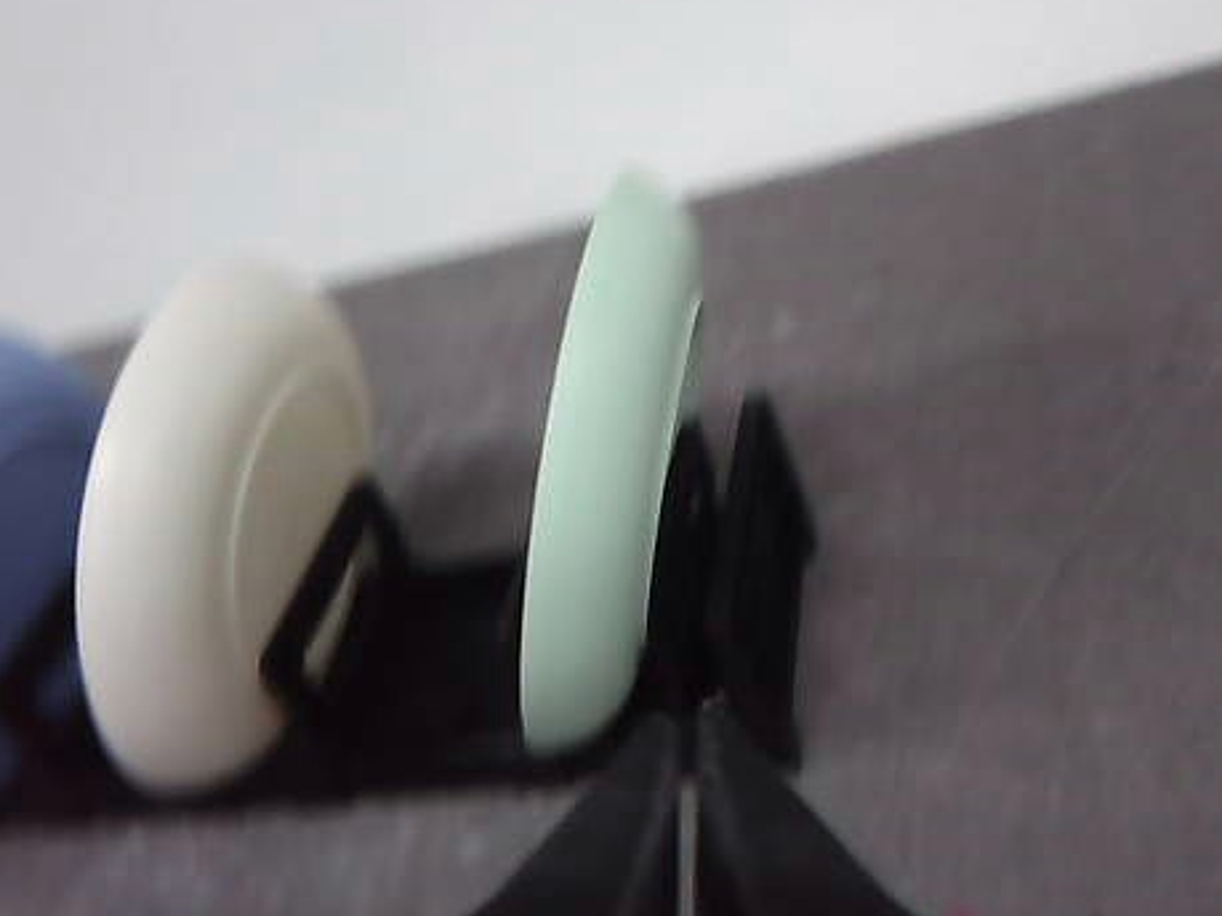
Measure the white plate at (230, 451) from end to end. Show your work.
Real size ≈ 18.0 cm
Edge pixels: (126, 774), (289, 284)
Size in the image = sqrt((289 - 126)^2 + (774 - 284)^2) = 516 px
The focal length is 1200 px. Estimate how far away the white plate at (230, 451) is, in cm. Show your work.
Depth = focal length * real size / size in the image = 1200 * 18.0 / 516 = 41.9 cm
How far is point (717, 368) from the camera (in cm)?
61.8
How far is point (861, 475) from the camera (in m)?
0.516
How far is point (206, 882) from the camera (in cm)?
45.5
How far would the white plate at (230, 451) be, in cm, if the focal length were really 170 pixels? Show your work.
Depth = focal length * real size / size in the image = 170 * 18.0 / 516 = 5.9 cm
